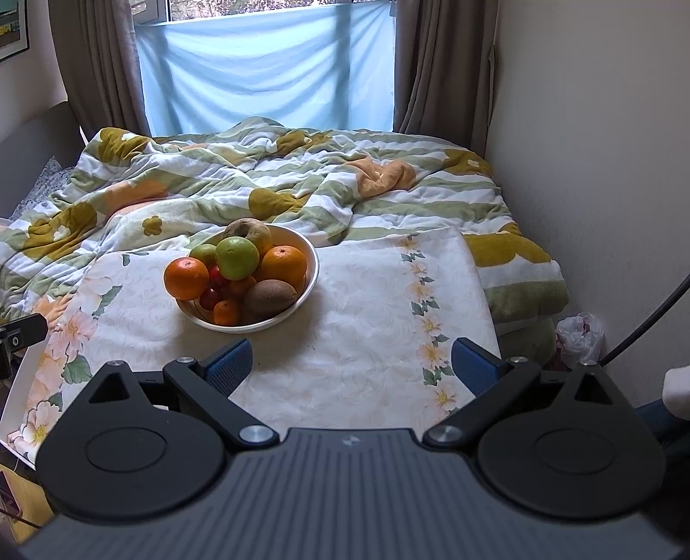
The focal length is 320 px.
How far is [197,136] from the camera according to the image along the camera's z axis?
4.242 feet

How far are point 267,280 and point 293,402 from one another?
5.69 inches

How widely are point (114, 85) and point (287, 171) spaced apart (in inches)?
42.13

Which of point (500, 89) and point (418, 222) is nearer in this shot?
point (418, 222)

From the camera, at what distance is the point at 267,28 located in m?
1.15

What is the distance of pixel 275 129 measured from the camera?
1237mm

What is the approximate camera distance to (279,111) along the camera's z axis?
1.44 metres

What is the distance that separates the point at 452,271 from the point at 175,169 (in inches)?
35.96

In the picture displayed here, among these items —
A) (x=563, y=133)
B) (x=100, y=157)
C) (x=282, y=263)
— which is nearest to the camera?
(x=282, y=263)

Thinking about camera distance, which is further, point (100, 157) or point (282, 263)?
point (100, 157)

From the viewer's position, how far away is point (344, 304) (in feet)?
1.34

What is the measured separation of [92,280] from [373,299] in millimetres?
472

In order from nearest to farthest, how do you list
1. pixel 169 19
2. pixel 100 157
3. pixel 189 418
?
pixel 189 418 → pixel 100 157 → pixel 169 19

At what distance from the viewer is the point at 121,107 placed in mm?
1144

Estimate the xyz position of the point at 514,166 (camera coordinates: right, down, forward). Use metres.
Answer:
(0.630, -0.381, 1.069)

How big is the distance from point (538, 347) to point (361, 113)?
4.368 ft

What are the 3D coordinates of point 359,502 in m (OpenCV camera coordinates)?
(0.002, 0.037, 0.040)

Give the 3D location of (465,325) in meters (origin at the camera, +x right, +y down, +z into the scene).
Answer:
(0.146, 0.074, 0.381)

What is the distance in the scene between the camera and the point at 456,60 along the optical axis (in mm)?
1132

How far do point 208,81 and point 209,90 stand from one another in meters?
0.05

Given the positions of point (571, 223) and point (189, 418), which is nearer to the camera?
point (189, 418)

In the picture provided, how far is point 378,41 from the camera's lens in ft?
4.03

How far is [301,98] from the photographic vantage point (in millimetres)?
1411
